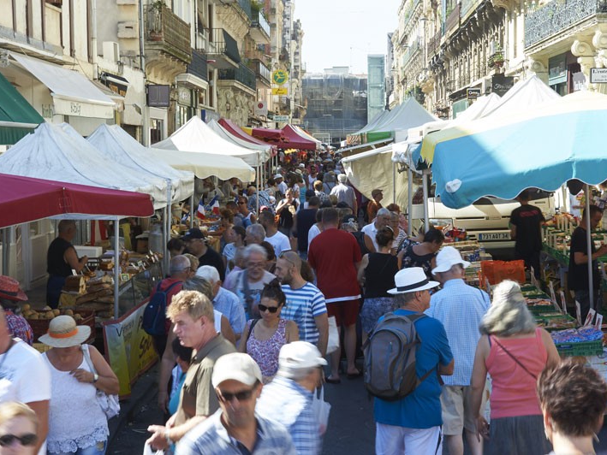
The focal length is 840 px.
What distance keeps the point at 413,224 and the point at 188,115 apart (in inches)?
752

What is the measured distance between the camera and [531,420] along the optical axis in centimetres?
466

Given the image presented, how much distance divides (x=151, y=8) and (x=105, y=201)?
56.7 feet

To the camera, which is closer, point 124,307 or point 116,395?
point 116,395

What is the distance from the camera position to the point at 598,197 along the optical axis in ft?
42.7

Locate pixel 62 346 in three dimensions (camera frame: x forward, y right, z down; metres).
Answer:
(4.78, -1.37, 0.68)

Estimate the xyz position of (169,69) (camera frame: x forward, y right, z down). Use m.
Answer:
(26.81, -4.29, -5.05)

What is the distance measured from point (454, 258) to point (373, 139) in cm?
1540

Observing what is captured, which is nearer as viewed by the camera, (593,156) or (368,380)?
(368,380)

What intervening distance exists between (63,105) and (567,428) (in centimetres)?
1289

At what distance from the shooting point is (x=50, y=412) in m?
4.70

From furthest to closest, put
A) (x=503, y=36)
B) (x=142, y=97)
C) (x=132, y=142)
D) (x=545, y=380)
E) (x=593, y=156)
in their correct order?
(x=503, y=36)
(x=142, y=97)
(x=132, y=142)
(x=593, y=156)
(x=545, y=380)

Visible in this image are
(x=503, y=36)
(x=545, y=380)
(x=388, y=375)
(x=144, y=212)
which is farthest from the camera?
(x=503, y=36)

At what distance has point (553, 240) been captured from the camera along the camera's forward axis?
1112cm

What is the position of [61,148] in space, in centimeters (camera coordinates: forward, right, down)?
(863, -249, -81)

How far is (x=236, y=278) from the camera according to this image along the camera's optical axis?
7.16m

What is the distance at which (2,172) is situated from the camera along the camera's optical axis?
27.0 feet

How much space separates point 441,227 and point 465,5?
103ft

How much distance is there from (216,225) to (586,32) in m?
11.2

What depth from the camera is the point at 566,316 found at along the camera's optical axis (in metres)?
7.60

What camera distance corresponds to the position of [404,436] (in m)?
4.92

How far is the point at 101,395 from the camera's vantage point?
4.90 meters

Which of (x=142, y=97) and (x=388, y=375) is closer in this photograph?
(x=388, y=375)
